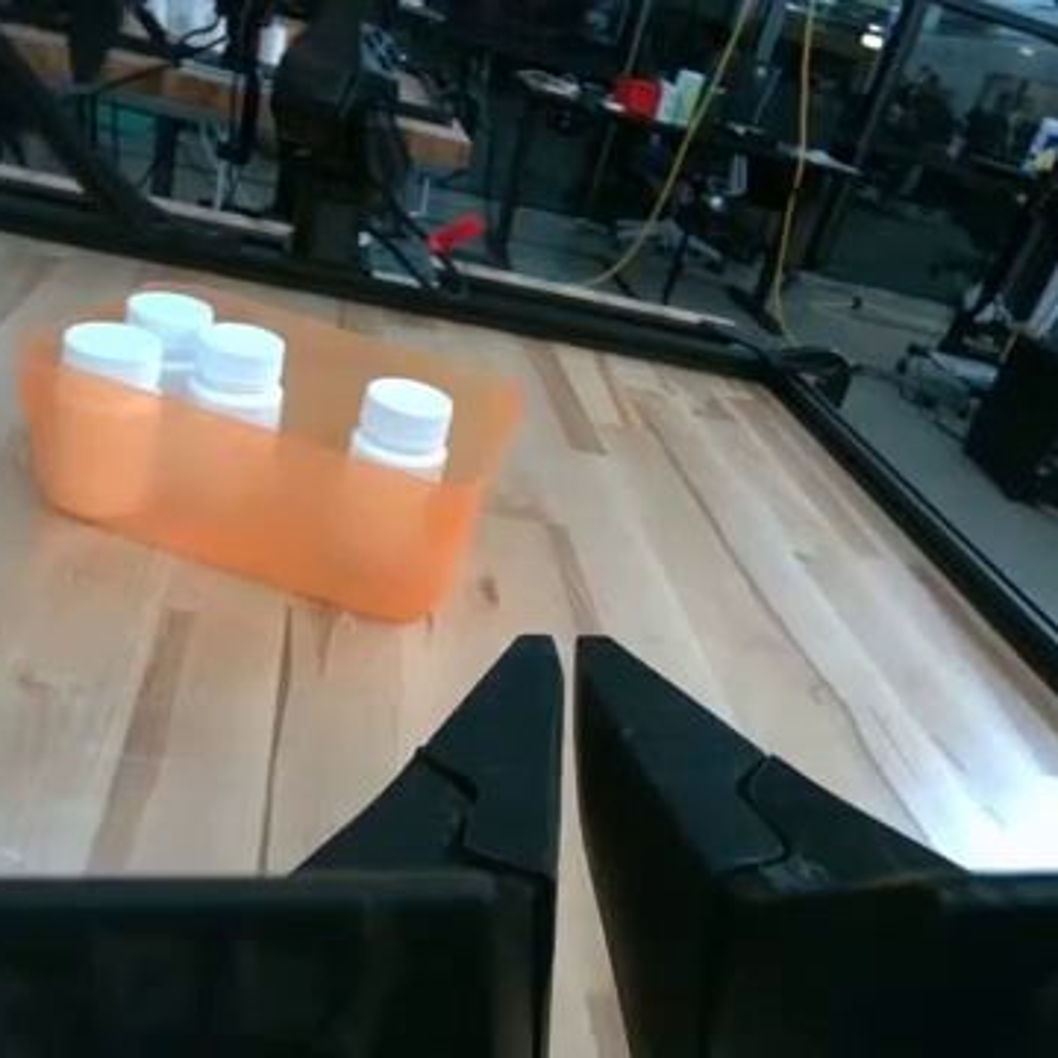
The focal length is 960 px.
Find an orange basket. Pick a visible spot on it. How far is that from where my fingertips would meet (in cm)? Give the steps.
Where the fingertips would meet: at (583, 685), depth ~ 10.9 cm
Orange basket: at (248, 498), depth ~ 36.3 cm
Forward = object depth - fingertip depth = 36.3 - 10.9 = 25.4 cm
Right of the fingertips ~ -10.2 cm
Down from the fingertips ~ -2.8 cm
Distance = sqrt(forward**2 + right**2 + down**2) = sqrt(25.4**2 + (-10.2)**2 + (-2.8)**2) = 27.5 cm
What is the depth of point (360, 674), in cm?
34.3
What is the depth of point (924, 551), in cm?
55.8
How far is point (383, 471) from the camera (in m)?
0.35
